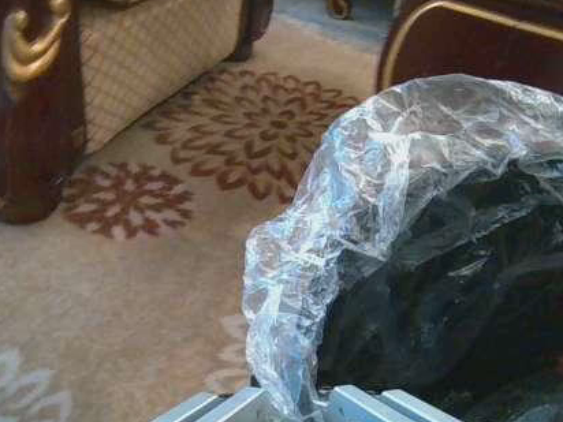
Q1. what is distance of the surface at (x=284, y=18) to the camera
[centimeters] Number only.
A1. 186.2

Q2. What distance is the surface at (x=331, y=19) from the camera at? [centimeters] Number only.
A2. 194.4

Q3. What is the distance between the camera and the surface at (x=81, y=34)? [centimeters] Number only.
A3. 77.3

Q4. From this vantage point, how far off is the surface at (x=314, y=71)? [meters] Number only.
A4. 1.521

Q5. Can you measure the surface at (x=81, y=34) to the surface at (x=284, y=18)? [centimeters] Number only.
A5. 119.4

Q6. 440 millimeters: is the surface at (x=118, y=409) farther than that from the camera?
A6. yes

